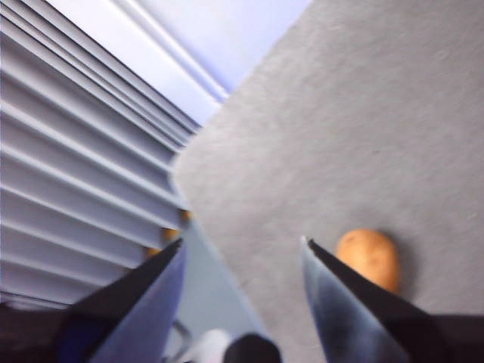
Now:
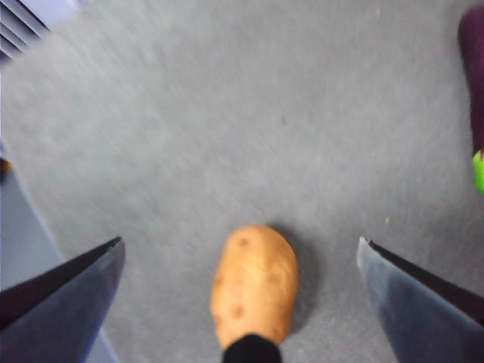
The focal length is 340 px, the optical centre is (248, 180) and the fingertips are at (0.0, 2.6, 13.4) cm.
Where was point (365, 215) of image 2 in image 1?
[453, 214]
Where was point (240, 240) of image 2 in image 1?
[347, 239]
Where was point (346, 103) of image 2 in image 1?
[427, 129]
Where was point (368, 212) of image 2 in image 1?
[455, 211]
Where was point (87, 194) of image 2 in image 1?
[240, 226]
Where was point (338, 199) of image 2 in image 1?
[428, 204]
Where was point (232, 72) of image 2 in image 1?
[333, 124]
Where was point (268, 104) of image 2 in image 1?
[362, 141]
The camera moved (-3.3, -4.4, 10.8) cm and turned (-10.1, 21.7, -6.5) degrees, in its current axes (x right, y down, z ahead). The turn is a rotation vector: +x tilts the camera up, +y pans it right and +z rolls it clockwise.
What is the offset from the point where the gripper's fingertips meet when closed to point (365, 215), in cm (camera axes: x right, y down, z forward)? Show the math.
In image 1: (453, 214)
Lens distortion: small
Corrected for the turn = (453, 214) rotated by (10.1, -21.7, 6.5) degrees = (302, 166)
Shift in x = 302 - 365 = -63 px
Pixels from centre = 302 - 248 = 54 px
Depth = (focal length * move right - pixels from centre * move ahead) / shift = (340 * (-3.3) - 54 * 10.8) / (-63) = (-1122 - 583.2) / (-63) = -1705.2 / (-63) = 27.1 cm
Right of the camera = (x - centre x) * depth / focal length = (365 - 248) * 27.1 / 340 = 9.3 cm
Down from the camera = (y - centre y) * depth / focal length = (215 - 180) * 27.1 / 340 = 2.8 cm
From the fingertips = (right, down, depth) - fingertips = (9.3, 2.8, 27.1) - (0.0, 2.6, 13.4) = (9.3, 0.2, 13.7) cm
If I closed now, would that point be between the fingertips? no
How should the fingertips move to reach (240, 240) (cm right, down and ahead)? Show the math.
In image 1: (347, 239)
Lens distortion: small
Corrected for the turn = (347, 239) rotated by (10.1, -21.7, 6.5) degrees = (211, 180)
Shift in y = 180 - 240 = -60 px
Pixels from centre = 180 - 180 = 0 px
Depth = (focal length * move down - pixels from centre * move ahead) / shift = (340 * (-4.4) - 0 * 10.8) / (-60) = (-1496 - 0) / (-60) = -1496 / (-60) = 24.9 cm
Right of the camera = (x - centre x) * depth / focal length = (240 - 248) * 24.9 / 340 = -0.6 cm
Down from the camera = (y - centre y) * depth / focal length = (240 - 180) * 24.9 / 340 = 4.4 cm
From the fingertips = (right, down, depth) - fingertips = (-0.6, 4.4, 24.9) - (0.0, 2.6, 13.4) = (-0.6, 1.8, 11.5) cm
If I closed now, would that point be between the fingertips? no
